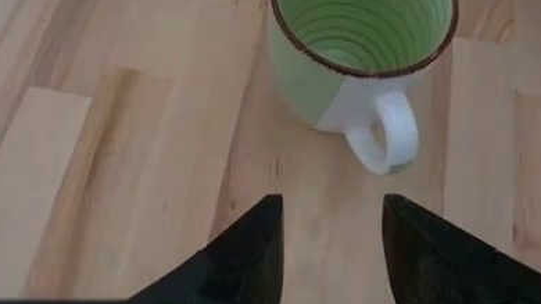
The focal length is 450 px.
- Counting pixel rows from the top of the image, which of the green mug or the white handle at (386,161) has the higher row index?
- The white handle
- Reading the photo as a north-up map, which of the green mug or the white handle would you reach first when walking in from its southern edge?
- The white handle
